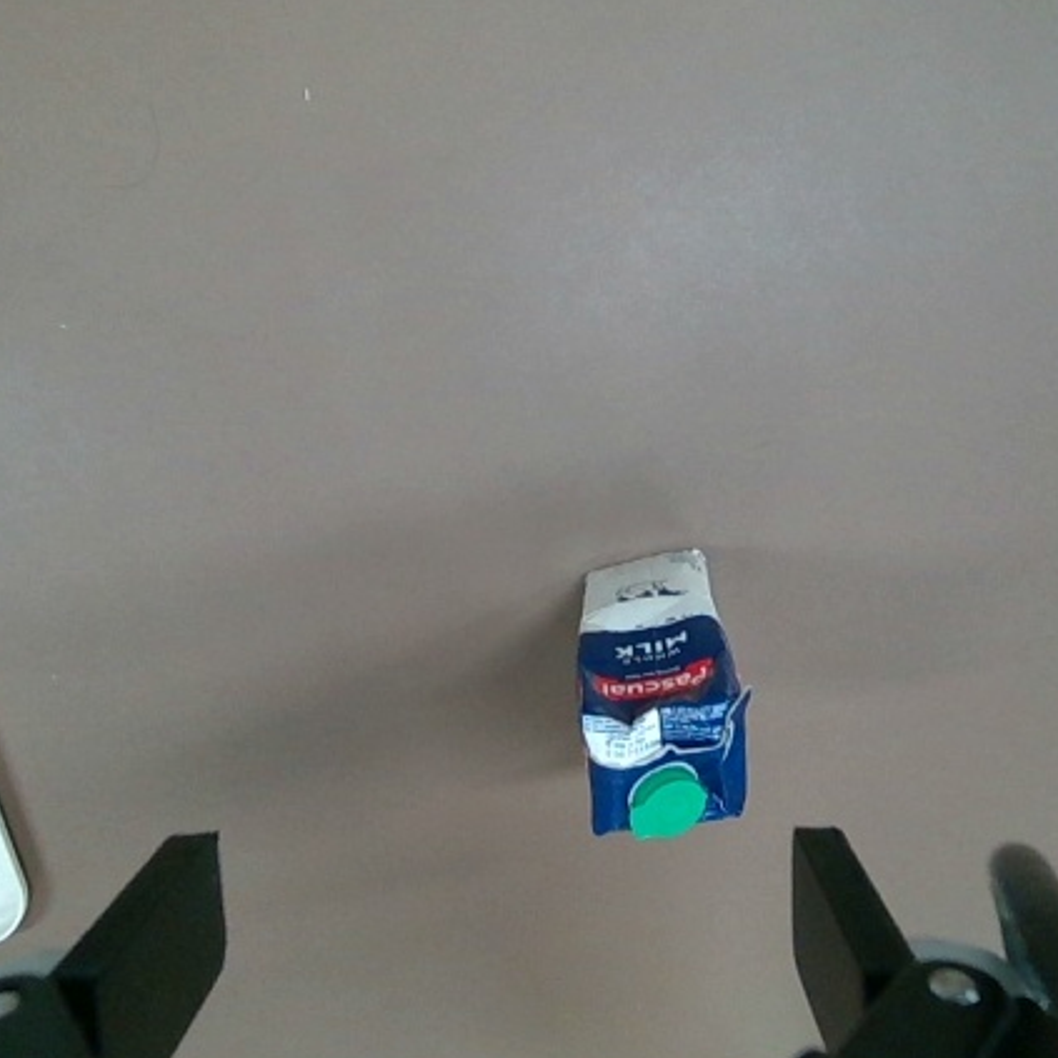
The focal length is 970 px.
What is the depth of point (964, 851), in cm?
62.8
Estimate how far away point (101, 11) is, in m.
0.562
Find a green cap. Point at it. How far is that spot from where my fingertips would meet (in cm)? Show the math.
Where the fingertips would meet: at (507, 846), depth ≈ 16.4 cm
Green cap: at (669, 801), depth ≈ 41.2 cm
Ahead = object depth - fingertip depth = 41.2 - 16.4 = 24.8 cm
Right of the fingertips ≈ 5.3 cm
Down from the fingertips ≈ 7.1 cm
Total distance = sqrt(ahead^2 + right^2 + down^2) = sqrt(24.8^2 + 5.3^2 + 7.1^2) = 26.3 cm
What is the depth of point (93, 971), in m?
0.114
